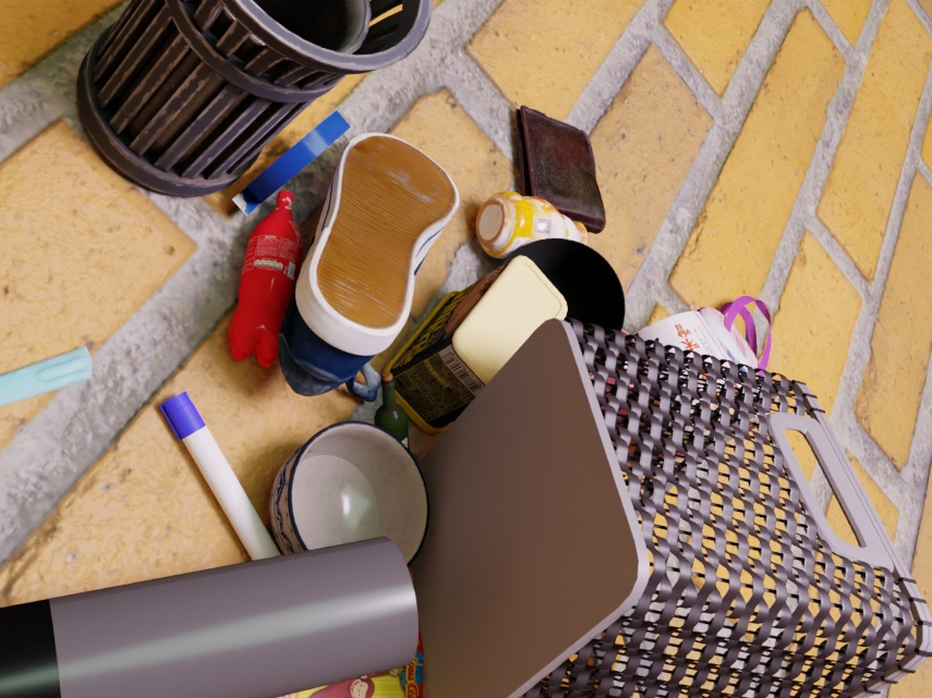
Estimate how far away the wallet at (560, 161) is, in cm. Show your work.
Edges: (518, 108), (599, 232)
True size ~ 15.0 cm
Size in pixels = sqrt((599 - 518)**2 + (232 - 108)**2) = 148 px
Focal length ~ 1000 px
Depth = focal length * true size / size in pixels = 1000 * 15.0 / 148 = 101.4 cm
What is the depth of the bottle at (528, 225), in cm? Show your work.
Edges: (479, 245), (582, 224)
True size ~ 9.8 cm
Size in pixels = sqrt((582 - 479)**2 + (245 - 224)**2) = 105 px
Depth = focal length * true size / size in pixels = 1000 * 9.8 / 105 = 93.3 cm
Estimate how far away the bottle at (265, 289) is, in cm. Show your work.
Edges: (284, 190), (246, 359)
True size ~ 13.0 cm
Size in pixels = sqrt((284 - 246)**2 + (359 - 190)**2) = 173 px
Depth = focal length * true size / size in pixels = 1000 * 13.0 / 173 = 75.1 cm
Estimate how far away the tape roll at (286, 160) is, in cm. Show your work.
Edges: (238, 208), (344, 118)
True size ~ 10.6 cm
Size in pixels = sqrt((344 - 238)**2 + (208 - 118)**2) = 139 px
Depth = focal length * true size / size in pixels = 1000 * 10.6 / 139 = 76.3 cm
